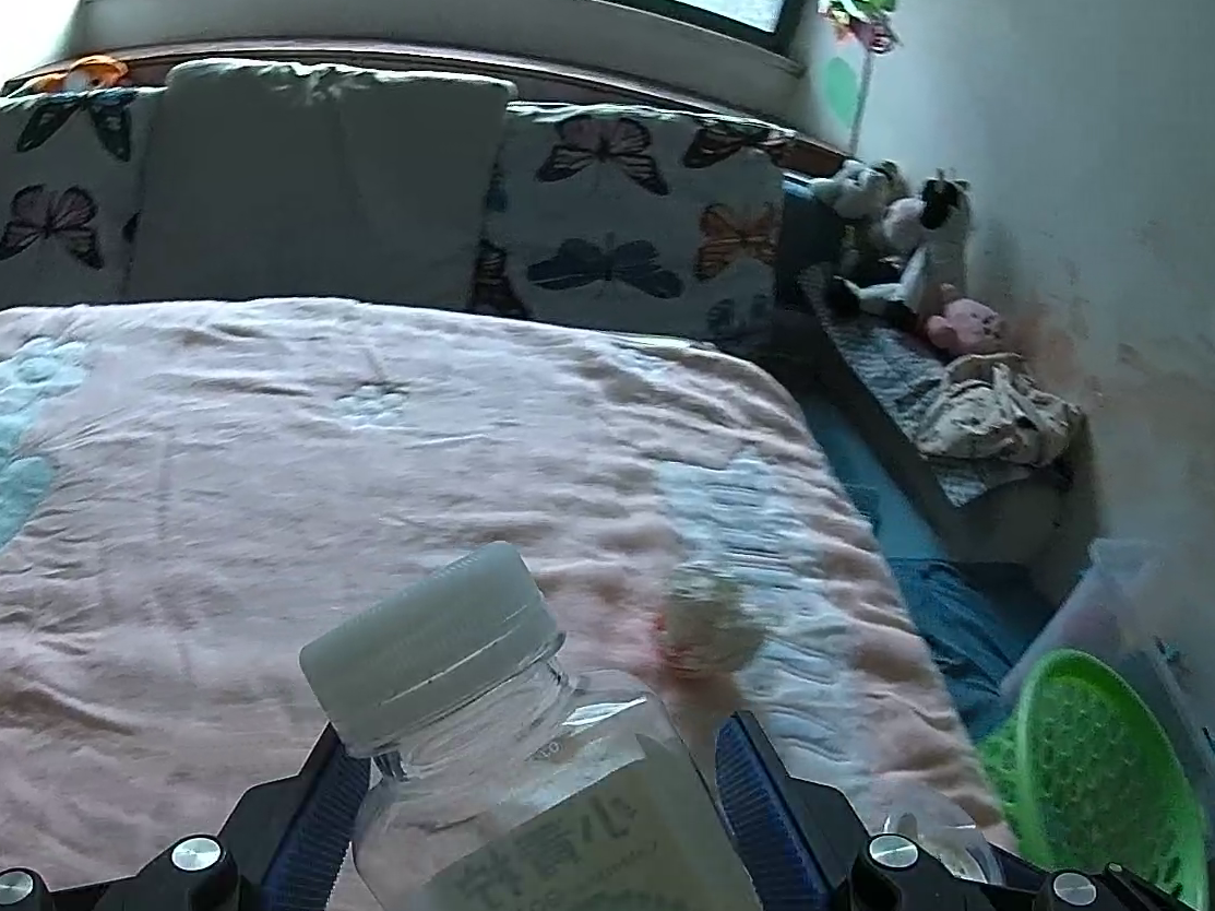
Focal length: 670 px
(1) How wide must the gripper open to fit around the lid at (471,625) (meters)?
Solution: Probably around 0.02 meters.
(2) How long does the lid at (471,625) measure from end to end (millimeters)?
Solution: I'd say 40 millimeters.
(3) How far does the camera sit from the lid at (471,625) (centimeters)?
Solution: Estimated at 11 centimeters.
